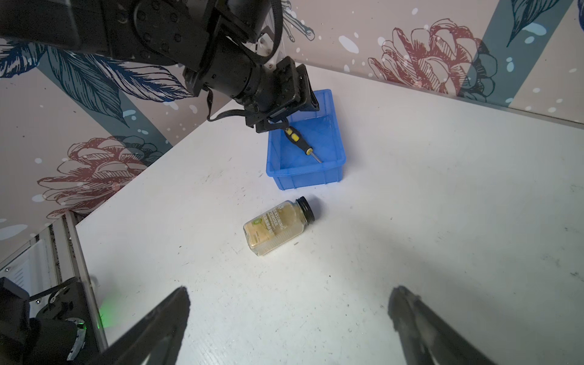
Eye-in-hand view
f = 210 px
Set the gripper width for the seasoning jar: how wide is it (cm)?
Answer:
5.2cm.
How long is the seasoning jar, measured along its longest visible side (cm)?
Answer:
10.4cm.
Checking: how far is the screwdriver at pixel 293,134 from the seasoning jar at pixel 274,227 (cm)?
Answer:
19.3cm.
